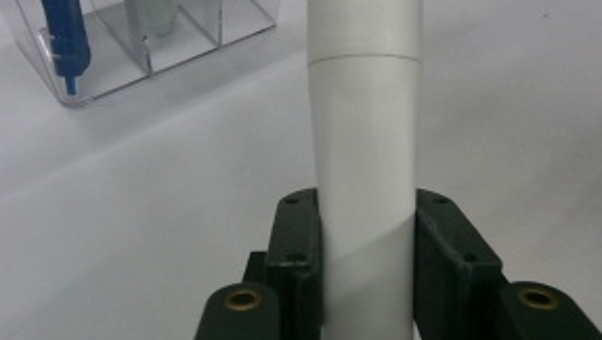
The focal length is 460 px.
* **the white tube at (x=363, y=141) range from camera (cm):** 7.9
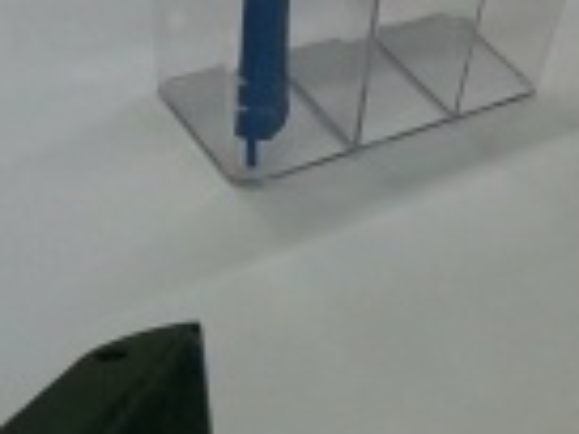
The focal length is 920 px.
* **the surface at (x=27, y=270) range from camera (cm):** 26.4
